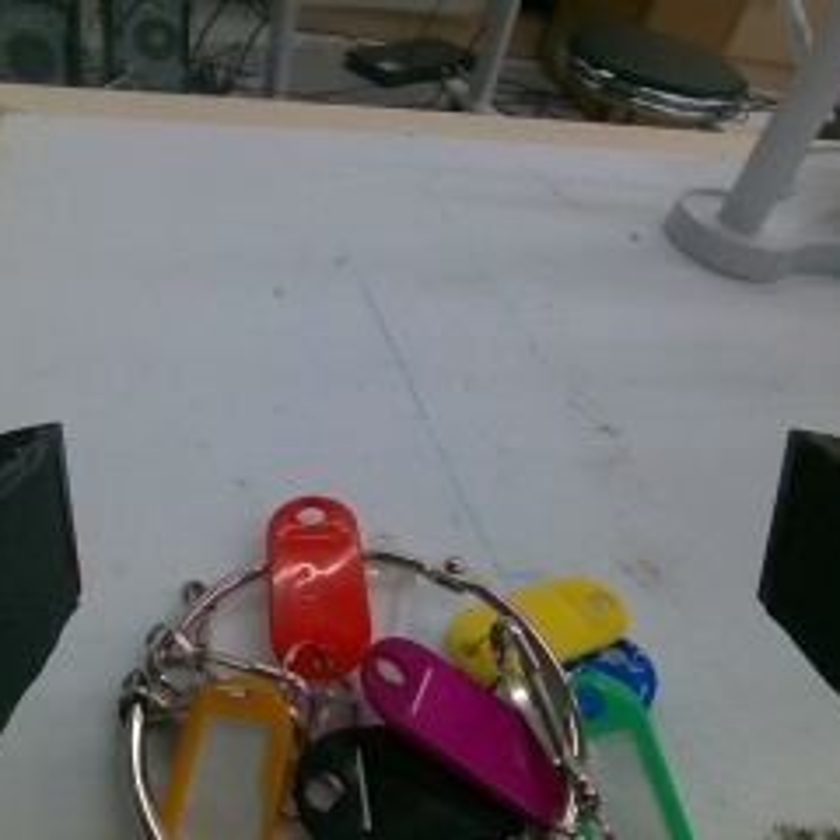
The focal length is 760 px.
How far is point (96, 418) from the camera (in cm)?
21.5
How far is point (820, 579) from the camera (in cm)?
8.6
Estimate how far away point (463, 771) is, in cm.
13.8
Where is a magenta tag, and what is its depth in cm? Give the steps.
Pixel: (449, 715)
Edges: (366, 659), (563, 793)
Apparent size = √((563 − 366)² + (793 − 659)²) = 238 px
Actual size ≈ 4.3 cm
Depth = focal length × actual size ÷ apparent size = 760 × 4.3 ÷ 238 = 13.7 cm
